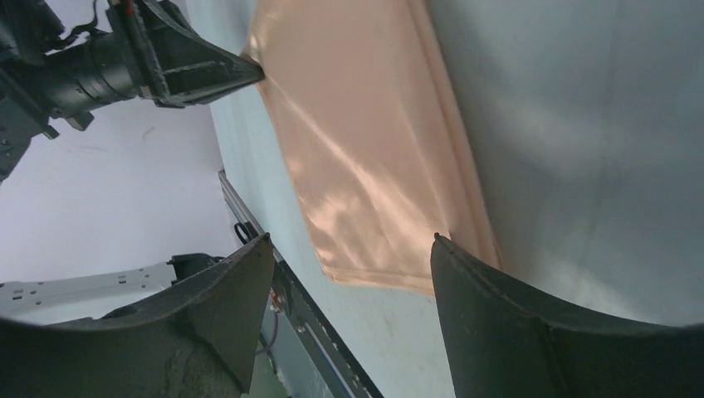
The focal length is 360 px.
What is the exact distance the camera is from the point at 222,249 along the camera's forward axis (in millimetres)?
912

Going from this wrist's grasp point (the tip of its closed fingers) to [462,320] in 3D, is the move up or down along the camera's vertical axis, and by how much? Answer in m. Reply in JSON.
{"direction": "down", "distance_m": 0.019}

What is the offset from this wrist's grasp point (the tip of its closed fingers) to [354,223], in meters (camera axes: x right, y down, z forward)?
(0.001, 0.001, 0.117)

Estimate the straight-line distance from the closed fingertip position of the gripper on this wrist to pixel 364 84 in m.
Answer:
0.097

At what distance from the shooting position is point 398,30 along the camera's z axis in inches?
6.15

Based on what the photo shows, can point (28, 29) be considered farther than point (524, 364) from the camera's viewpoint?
Yes

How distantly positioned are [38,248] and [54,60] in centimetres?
55.3

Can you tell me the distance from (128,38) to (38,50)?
0.082 m

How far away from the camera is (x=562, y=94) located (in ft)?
0.372

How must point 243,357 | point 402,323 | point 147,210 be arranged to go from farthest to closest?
point 147,210 > point 402,323 > point 243,357

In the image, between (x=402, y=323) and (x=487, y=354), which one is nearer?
(x=487, y=354)

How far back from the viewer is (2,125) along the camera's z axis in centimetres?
30.0

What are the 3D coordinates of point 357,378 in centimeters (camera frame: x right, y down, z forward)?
(0.2, 19.4, 38.5)

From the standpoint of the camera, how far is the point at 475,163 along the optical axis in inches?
6.04

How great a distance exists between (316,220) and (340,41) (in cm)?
16.3

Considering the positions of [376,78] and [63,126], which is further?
[63,126]

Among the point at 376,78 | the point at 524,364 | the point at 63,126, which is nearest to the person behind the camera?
the point at 524,364

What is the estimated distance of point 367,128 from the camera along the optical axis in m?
0.212

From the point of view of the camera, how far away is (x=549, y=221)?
13.1 cm

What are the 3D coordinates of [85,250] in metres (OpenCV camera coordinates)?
(-0.556, 0.106, 0.729)

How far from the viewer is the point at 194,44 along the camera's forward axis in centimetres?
31.1

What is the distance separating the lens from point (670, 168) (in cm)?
9.5

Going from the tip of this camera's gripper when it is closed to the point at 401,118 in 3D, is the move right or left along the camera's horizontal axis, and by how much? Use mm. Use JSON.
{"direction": "right", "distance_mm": 25}

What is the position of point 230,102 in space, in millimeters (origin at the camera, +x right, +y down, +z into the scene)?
(-178, -138, 508)

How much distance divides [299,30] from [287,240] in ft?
0.919

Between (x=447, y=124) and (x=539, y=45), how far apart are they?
0.156 ft

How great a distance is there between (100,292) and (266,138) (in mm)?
299
